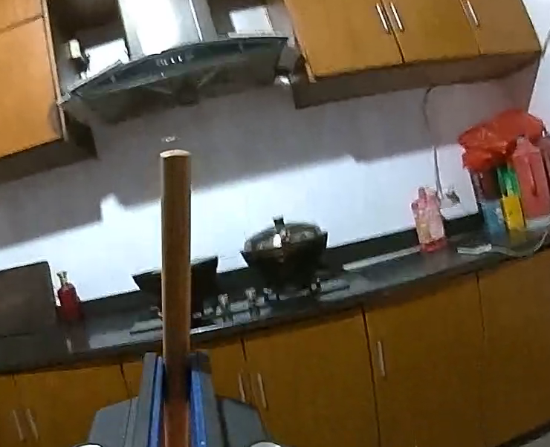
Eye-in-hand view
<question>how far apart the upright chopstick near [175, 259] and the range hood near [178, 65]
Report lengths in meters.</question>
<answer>1.49 m</answer>
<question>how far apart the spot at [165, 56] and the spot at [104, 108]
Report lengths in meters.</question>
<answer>0.37 m</answer>
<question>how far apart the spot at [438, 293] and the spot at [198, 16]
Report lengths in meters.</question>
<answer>1.28 m</answer>
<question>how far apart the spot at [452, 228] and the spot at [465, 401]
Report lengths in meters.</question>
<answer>0.80 m</answer>
